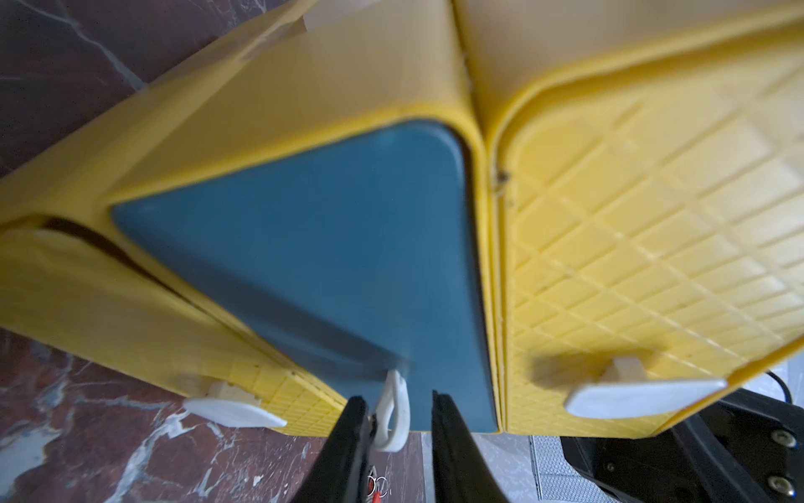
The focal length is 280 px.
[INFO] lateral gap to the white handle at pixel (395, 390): left: 0.002 m
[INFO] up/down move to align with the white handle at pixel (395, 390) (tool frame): up: 0.008 m
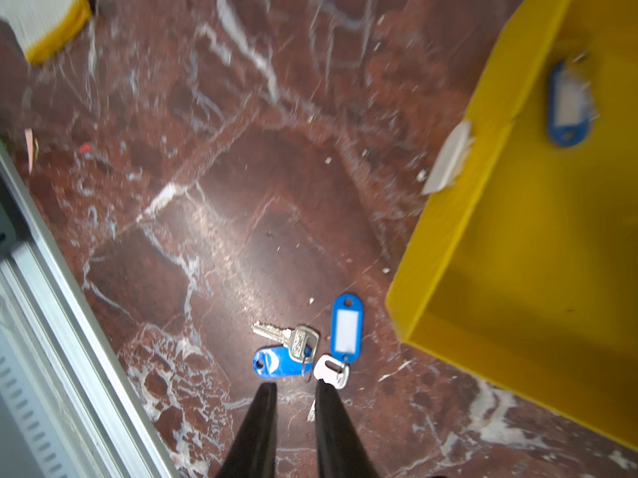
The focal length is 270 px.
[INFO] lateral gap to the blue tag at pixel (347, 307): right: 0.038 m
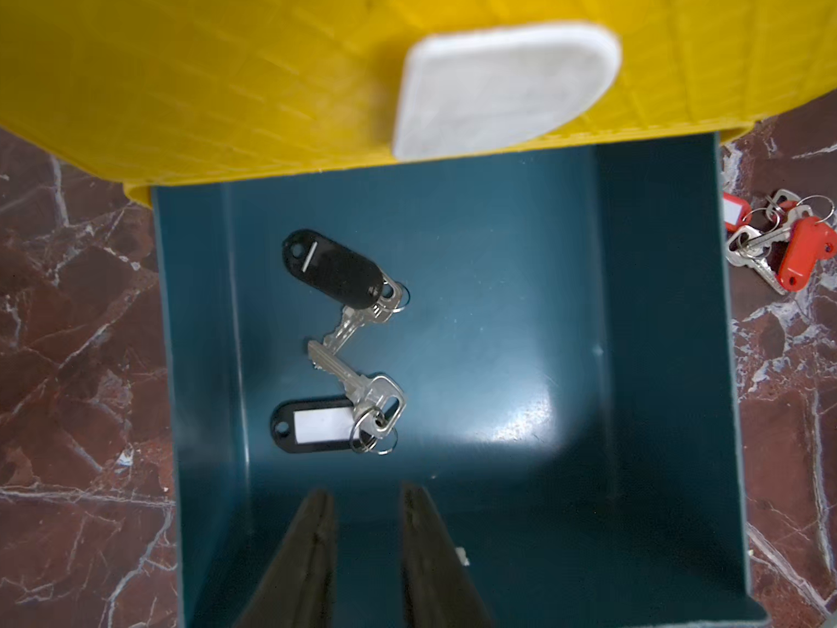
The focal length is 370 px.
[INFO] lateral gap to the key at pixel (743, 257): right: 0.263 m
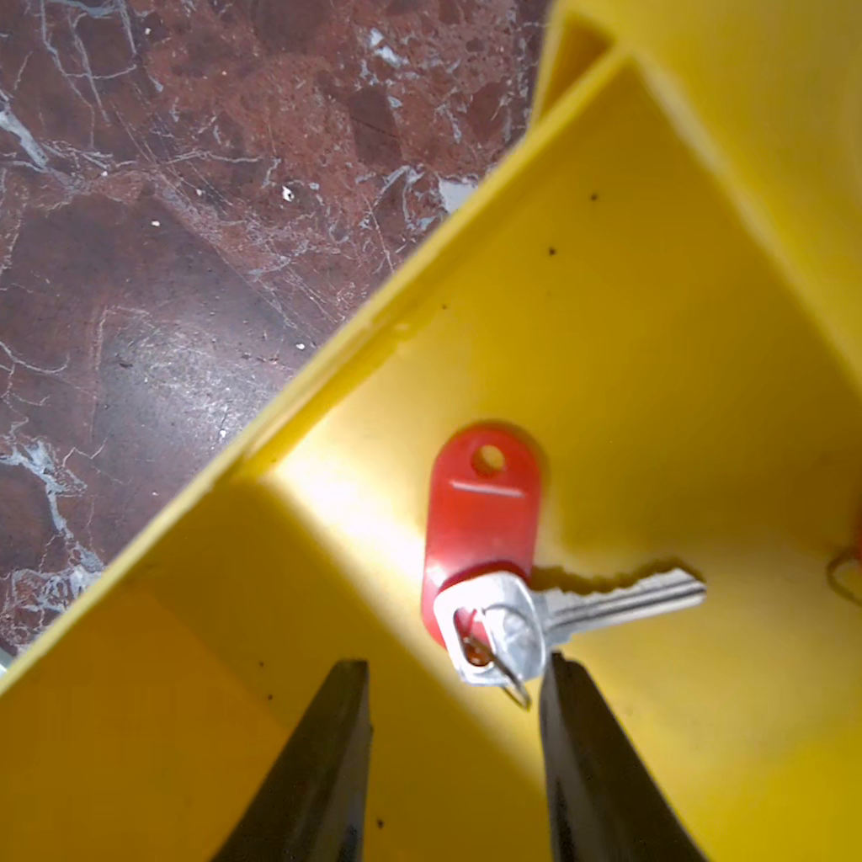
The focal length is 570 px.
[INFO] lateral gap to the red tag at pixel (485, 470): right: 0.006 m
